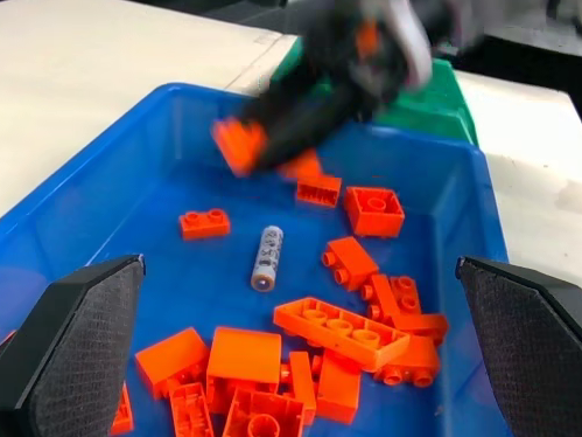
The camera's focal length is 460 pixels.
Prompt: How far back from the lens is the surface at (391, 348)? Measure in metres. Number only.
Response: 0.205

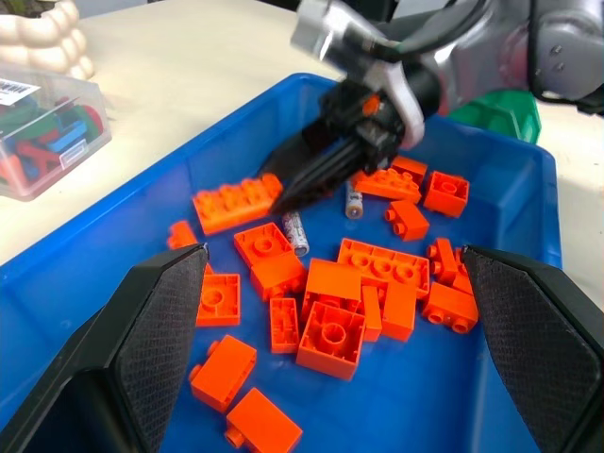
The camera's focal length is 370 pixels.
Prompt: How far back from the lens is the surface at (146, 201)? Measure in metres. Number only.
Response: 0.215

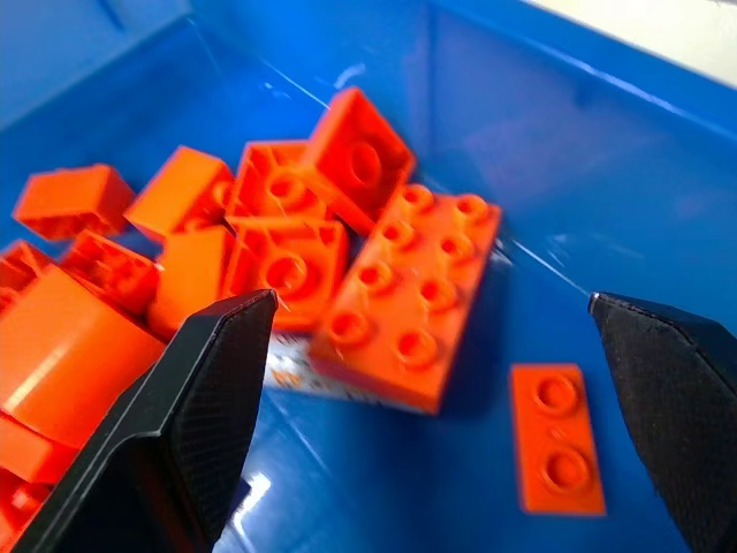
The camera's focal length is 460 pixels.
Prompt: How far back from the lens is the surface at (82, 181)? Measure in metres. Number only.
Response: 0.155

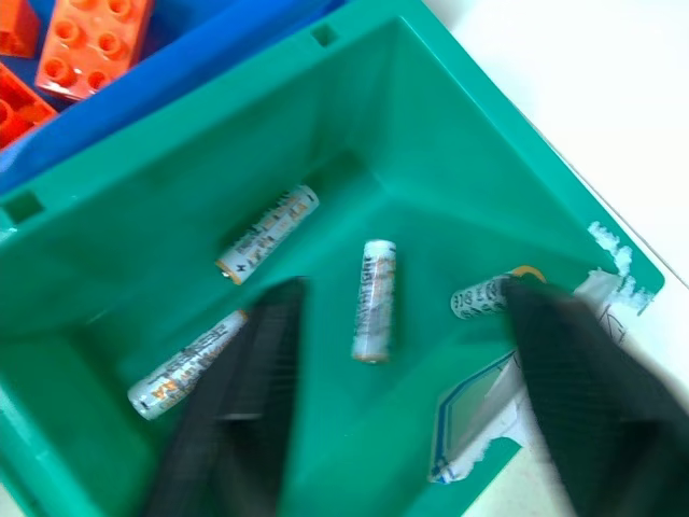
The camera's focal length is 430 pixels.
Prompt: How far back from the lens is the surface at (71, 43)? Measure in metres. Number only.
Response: 0.160

